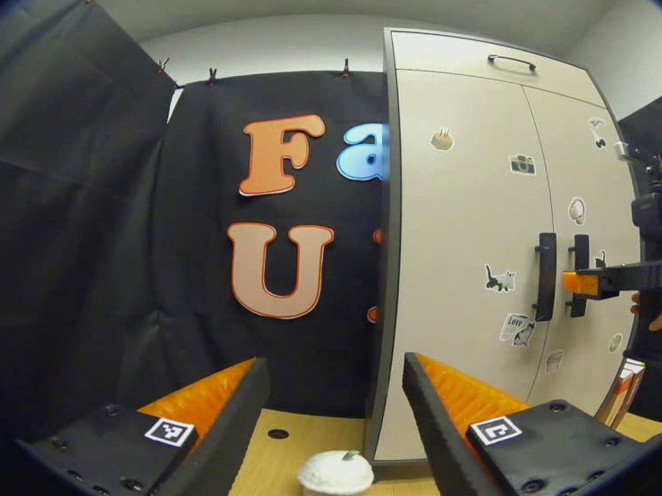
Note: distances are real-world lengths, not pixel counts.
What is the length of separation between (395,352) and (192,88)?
120.4 cm

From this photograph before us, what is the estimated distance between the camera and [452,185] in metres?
0.392

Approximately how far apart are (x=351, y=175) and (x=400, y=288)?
22.82 inches

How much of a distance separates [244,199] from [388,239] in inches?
24.51

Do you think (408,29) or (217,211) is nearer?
(408,29)

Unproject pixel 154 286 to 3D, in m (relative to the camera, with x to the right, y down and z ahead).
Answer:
(-0.591, 0.157, 0.825)

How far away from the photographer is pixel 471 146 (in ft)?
1.290

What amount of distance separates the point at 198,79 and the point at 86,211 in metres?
0.865

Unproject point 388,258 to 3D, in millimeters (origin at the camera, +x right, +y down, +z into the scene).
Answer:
(80, 18, 393)

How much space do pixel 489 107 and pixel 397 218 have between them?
30.1 cm

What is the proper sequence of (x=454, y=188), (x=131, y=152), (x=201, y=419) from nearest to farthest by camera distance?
(x=201, y=419) → (x=454, y=188) → (x=131, y=152)

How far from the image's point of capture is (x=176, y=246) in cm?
85.2

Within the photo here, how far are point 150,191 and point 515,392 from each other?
3.797ft

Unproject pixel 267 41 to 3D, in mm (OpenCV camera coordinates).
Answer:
(-434, -1557, 1405)

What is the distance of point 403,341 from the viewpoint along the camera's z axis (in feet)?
1.258

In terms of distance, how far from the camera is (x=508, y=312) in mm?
368

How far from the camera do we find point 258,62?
124.7 cm

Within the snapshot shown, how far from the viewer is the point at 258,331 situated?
86.2 cm

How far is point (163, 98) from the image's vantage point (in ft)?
2.695

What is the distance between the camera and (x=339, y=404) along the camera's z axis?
0.838 m

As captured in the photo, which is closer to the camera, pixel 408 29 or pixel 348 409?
pixel 408 29

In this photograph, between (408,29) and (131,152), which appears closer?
(408,29)

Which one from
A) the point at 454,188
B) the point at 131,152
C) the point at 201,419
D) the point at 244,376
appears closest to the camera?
the point at 201,419
